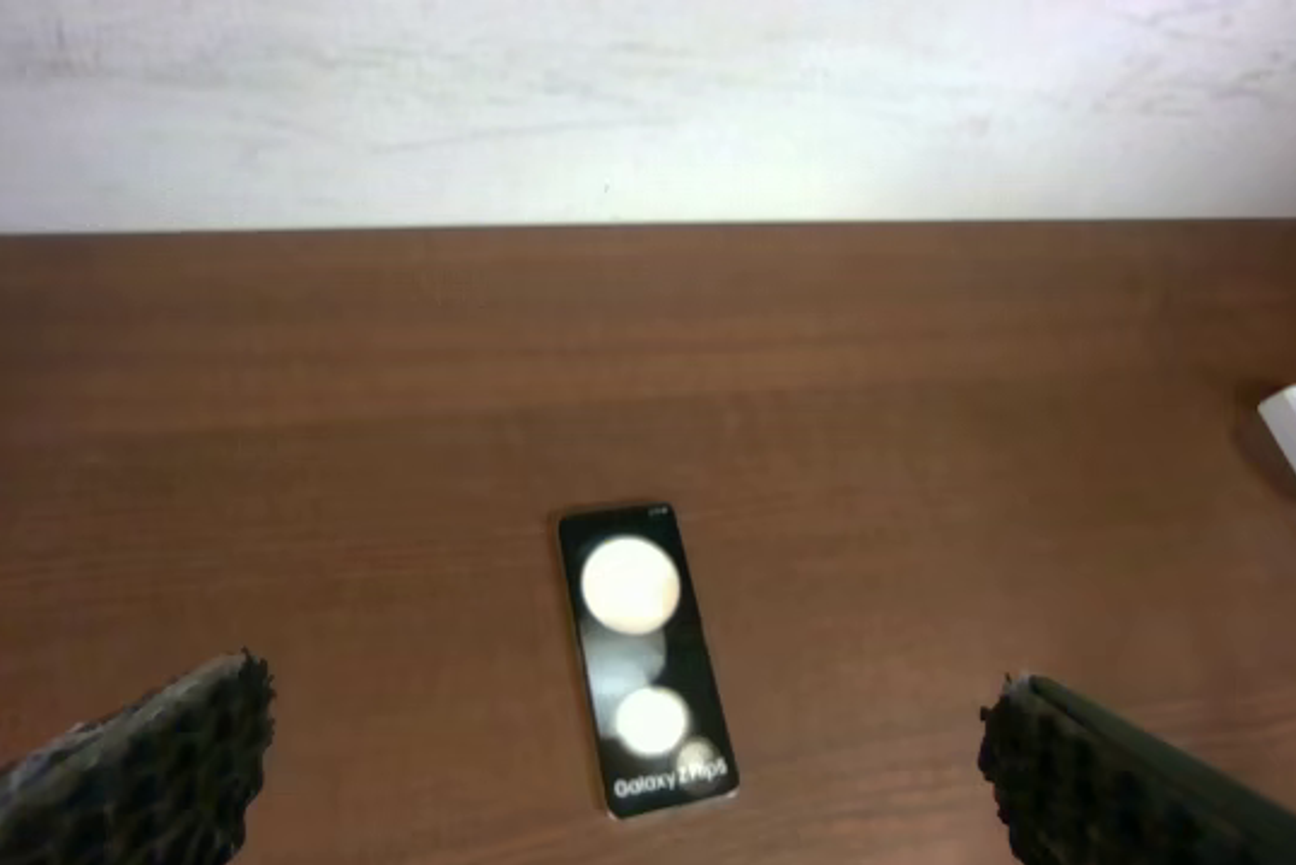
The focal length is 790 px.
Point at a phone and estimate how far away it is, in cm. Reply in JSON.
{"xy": [656, 709], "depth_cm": 41.4}
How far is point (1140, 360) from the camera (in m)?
0.610
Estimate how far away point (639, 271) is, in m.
0.561
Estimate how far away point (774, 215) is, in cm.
60.2
